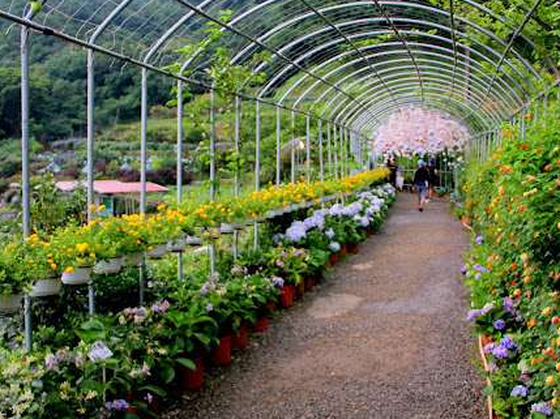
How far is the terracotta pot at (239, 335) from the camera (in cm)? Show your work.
Endpoints: (242, 323), (241, 348)
Real size ≈ 22.1 cm
Size in the image = √((242 - 241)² + (348 - 323)²) = 25 px
Focal length ≈ 600 px
Distance = focal length × real size / size in the image = 600 × 22.1 / 25 = 530.4 cm
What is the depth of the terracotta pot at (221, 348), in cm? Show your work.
Endpoints: (222, 337), (222, 365)
Real size ≈ 23.7 cm
Size in the image = 365 - 337 = 28 px
Distance = focal length × real size / size in the image = 600 × 23.7 / 28 = 507.9 cm
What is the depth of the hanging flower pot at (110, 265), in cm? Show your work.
Endpoints: (94, 268), (123, 263)
Real size ≈ 20.0 cm
Size in the image = √((123 - 94)² + (268 - 263)²) = 29 px
Distance = focal length × real size / size in the image = 600 × 20.0 / 29 = 413.8 cm
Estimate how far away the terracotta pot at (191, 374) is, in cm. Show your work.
Endpoints: (193, 359), (193, 390)
Real size ≈ 22.8 cm
Size in the image = 390 - 359 = 31 px
Distance = focal length × real size / size in the image = 600 × 22.8 / 31 = 441.3 cm
